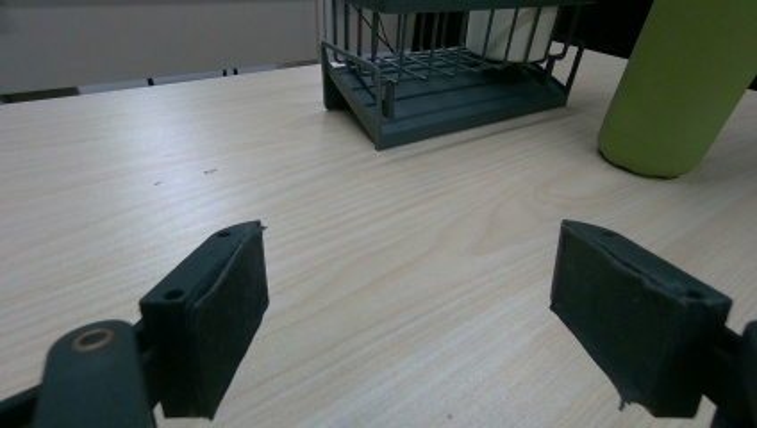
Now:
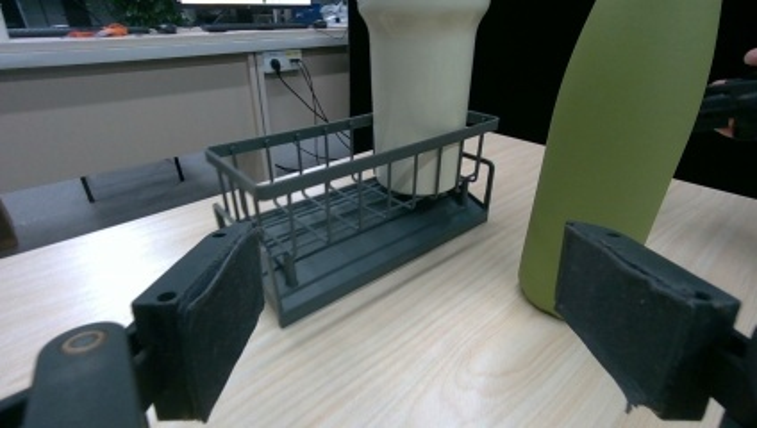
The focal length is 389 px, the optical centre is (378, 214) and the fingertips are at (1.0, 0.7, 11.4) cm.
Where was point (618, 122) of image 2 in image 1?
out of view
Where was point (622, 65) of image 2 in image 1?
out of view
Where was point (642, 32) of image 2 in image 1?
out of view
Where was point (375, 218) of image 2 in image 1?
[466, 74]
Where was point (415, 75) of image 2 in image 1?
out of view
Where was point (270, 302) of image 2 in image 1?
[369, 131]
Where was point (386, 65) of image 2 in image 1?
out of view
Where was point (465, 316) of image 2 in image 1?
[544, 161]
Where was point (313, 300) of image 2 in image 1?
[407, 131]
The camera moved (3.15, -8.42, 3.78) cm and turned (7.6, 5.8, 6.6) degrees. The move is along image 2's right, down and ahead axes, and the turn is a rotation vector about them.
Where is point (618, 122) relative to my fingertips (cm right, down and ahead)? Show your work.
In image 1: out of view, so can't triangulate
Depth ≈ 19.4 cm
Right of the camera ≈ 12.1 cm
Down from the camera ≈ -4.7 cm
From the fingertips = (right, down, depth) − fingertips = (12.1, -4.7, 19.4) − (1.0, 0.7, 11.4) = (11.1, -5.4, 8.0) cm
Between the fingers? no
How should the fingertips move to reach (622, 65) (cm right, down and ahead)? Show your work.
In image 1: out of view, so can't triangulate
Depth ≈ 18.6 cm
Right of the camera ≈ 11.8 cm
Down from the camera ≈ -7.2 cm
From the fingertips = (right, down, depth) − fingertips = (11.8, -7.2, 18.6) − (1.0, 0.7, 11.4) = (10.8, -7.9, 7.2) cm
Between the fingers? no
